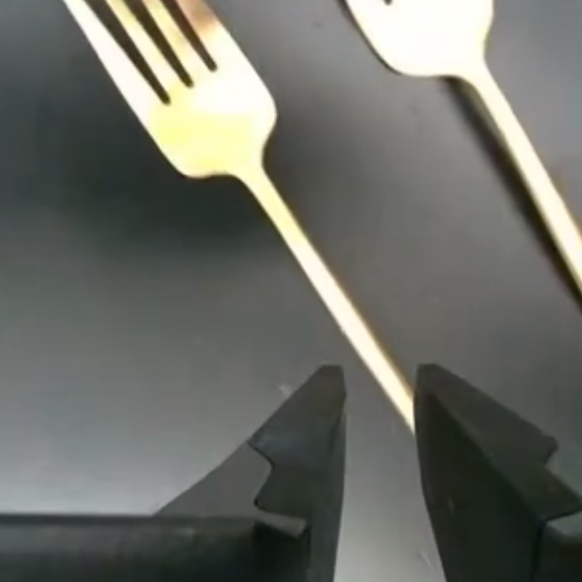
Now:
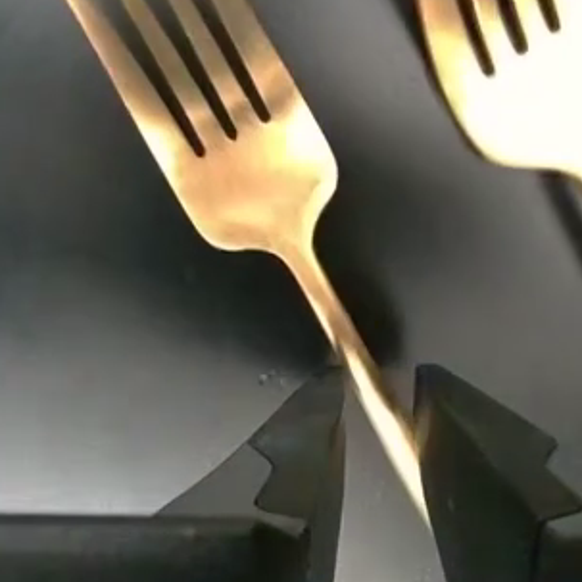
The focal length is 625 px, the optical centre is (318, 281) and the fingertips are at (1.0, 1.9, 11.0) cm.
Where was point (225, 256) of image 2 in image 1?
[195, 182]
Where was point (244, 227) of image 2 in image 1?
[208, 157]
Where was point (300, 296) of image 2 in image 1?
[260, 210]
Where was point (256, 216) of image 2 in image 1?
[216, 147]
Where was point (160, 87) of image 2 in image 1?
[130, 52]
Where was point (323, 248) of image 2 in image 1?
[272, 169]
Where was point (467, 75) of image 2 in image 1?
[371, 3]
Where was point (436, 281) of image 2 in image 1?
[366, 183]
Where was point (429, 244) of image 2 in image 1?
[356, 152]
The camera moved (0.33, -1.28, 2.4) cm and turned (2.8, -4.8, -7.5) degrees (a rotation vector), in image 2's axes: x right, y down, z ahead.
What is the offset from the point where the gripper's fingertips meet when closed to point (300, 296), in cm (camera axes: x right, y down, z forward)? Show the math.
Match in image 1: (260, 210)
Lens distortion: small
With the camera's turn undone = (260, 210) rotated by (-2.8, 4.8, 7.5) degrees = (320, 237)
Shift in y = 237 − 296 = -59 px
Pixels from centre = 237 − 281 = -44 px
Depth = (focal length × move down − pixels from centre × move ahead) ÷ shift = (625 × (-1.28) − (-44) × 2.4) ÷ (-59) = (-800 − (-105.6)) ÷ (-59) = -694.4 ÷ (-59) = 11.8 cm
Right of the camera = (x − centre x) × depth ÷ focal length = (300 − 318) × 11.8 ÷ 625 = -0.3 cm
Down from the camera = (y − centre y) × depth ÷ focal length = (296 − 281) × 11.8 ÷ 625 = 0.3 cm
Offset = (right, down, depth) − fingertips = (-0.3, 0.3, 11.8) − (1.0, 1.9, 11.0) = (-1.3, -1.6, 0.8) cm
Would closing now pinch that exact spot? maybe
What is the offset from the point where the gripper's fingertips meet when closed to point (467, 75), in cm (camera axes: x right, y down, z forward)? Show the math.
Match in image 1: (371, 3)
Lens distortion: small
With the camera's turn undone = (371, 3) rotated by (-2.8, 4.8, 7.5) degrees = (456, 48)
Shift in y = 48 − 75 = -27 px
Pixels from centre = 48 − 281 = -233 px
Depth = (focal length × move down − pixels from centre × move ahead) ÷ shift = (625 × (-1.28) − (-233) × 2.4) ÷ (-27) = (-800 − (-559.2)) ÷ (-27) = -240.8 ÷ (-27) = 8.9 cm
Right of the camera = (x − centre x) × depth ÷ focal length = (467 − 318) × 8.9 ÷ 625 = 2.1 cm
Down from the camera = (y − centre y) × depth ÷ focal length = (75 − 281) × 8.9 ÷ 625 = -2.9 cm
Offset = (right, down, depth) − fingertips = (2.1, -2.9, 8.9) − (1.0, 1.9, 11.0) = (1.1, -4.8, -2.1) cm
Would closing now pinch that exact spot? no
